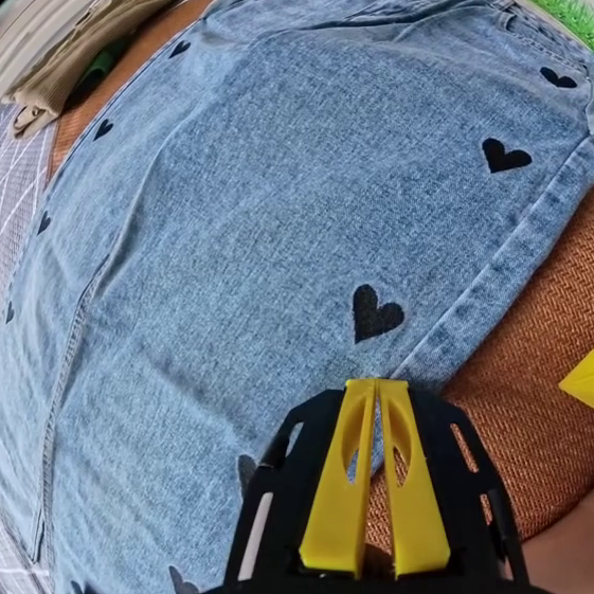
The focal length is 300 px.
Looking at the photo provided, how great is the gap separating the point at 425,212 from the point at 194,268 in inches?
13.31

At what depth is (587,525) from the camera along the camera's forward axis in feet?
0.563

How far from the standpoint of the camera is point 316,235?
1.350 ft

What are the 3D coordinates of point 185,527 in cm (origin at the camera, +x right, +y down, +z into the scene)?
(-21.2, 35.4, 38.7)

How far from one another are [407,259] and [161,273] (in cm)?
37.6

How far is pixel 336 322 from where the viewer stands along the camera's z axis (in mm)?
380

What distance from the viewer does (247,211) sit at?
45.1 cm

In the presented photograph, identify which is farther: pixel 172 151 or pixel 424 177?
pixel 172 151

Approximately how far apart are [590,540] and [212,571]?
58.1 cm

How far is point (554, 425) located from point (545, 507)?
12.4 centimetres

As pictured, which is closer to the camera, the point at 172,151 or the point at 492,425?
the point at 492,425

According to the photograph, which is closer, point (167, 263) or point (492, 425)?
point (492, 425)

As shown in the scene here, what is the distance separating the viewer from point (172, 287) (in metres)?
0.473

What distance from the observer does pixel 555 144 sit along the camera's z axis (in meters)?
0.316

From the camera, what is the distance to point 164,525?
0.403 metres

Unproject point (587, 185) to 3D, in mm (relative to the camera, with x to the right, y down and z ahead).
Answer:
(384, -199, 286)

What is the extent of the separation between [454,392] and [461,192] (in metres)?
0.264

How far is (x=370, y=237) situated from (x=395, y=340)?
13.8 cm

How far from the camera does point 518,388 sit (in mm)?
284

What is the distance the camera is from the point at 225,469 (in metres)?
0.388

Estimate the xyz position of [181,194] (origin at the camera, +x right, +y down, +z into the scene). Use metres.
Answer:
(-0.195, -0.175, 0.490)
